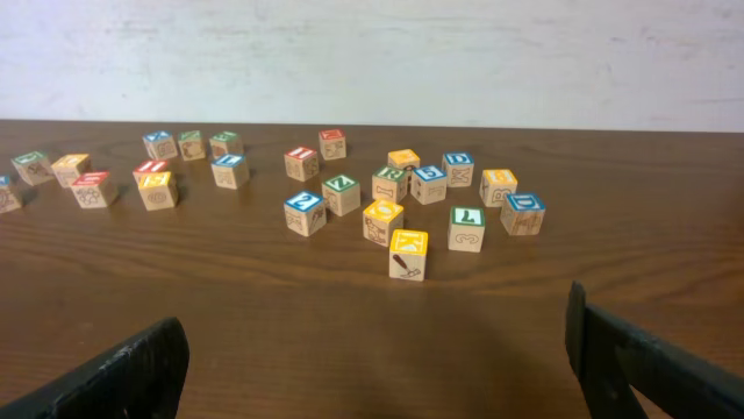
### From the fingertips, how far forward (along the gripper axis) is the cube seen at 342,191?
The gripper's remaining advance to be level with the cube seen at 342,191 is 28.8 cm.

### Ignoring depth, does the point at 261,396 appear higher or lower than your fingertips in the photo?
In the photo, the point at 261,396 appears lower than the fingertips.

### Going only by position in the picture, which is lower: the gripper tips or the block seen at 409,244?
The gripper tips are lower in the picture.

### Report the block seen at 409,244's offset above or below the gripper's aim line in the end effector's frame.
The TCP, moving up or down in the tool frame to center on the block seen at 409,244, needs to go 8.9 cm down.

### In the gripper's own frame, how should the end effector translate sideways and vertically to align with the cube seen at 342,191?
The alignment correction needed for the cube seen at 342,191 in the end effector's frame is 2.9 cm to the left and 7.5 cm down.

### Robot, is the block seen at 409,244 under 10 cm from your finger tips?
No

